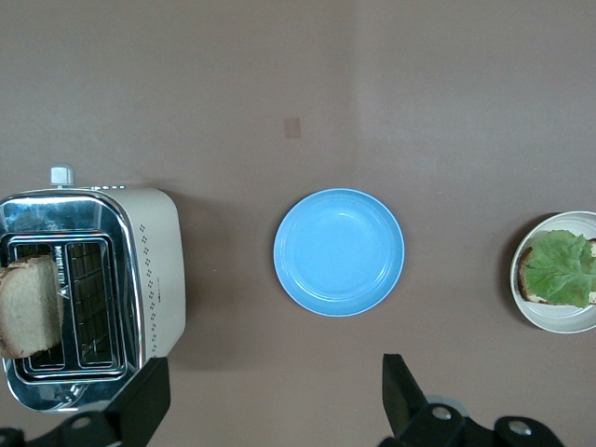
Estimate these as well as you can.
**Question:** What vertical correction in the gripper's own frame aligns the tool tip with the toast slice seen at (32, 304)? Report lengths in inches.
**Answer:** You'd move 1.4 inches down.

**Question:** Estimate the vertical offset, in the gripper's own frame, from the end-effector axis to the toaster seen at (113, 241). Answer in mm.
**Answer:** Move the gripper 29 millimetres up.

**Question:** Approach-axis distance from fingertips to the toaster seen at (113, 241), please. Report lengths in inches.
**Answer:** Estimated 8.4 inches.

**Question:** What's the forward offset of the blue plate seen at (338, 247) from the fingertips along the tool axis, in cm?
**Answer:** 39.5 centimetres or so.

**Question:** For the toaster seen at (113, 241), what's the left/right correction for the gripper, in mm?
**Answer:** Maybe 186 millimetres left.

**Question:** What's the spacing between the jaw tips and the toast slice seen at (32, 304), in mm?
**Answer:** approx 335 millimetres

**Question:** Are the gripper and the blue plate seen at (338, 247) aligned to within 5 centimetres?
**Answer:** No

